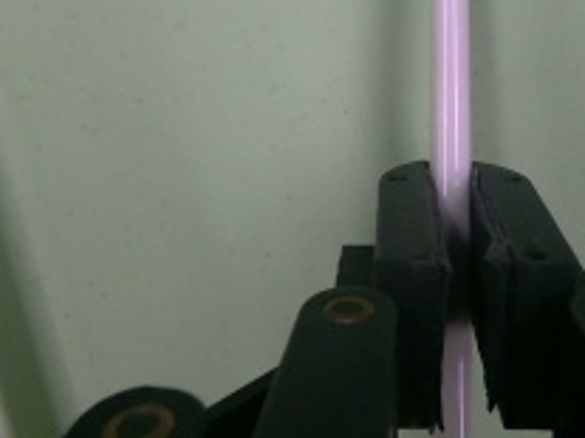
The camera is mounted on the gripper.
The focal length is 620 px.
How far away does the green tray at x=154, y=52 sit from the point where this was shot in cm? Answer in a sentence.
From where the picture was taken, the green tray at x=154, y=52 is about 12.7 cm away.

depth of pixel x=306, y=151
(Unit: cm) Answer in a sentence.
Along the camera's viewing axis, pixel x=306, y=151 is 12.4 cm out.

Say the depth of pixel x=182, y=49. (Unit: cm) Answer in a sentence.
In this image, the depth of pixel x=182, y=49 is roughly 12.6 cm.

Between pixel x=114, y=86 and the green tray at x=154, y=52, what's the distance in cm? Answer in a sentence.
Measured point to point, pixel x=114, y=86 and the green tray at x=154, y=52 are 1.0 cm apart.

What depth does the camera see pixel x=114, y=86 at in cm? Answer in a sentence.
Pixel x=114, y=86 has a depth from the camera of 12.9 cm.

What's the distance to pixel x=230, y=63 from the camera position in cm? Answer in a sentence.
The camera depth at pixel x=230, y=63 is 12.5 cm.

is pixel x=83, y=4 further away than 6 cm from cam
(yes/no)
Yes

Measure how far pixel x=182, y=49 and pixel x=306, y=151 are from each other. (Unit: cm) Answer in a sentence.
Between pixel x=182, y=49 and pixel x=306, y=151, the distance is 3.2 cm.

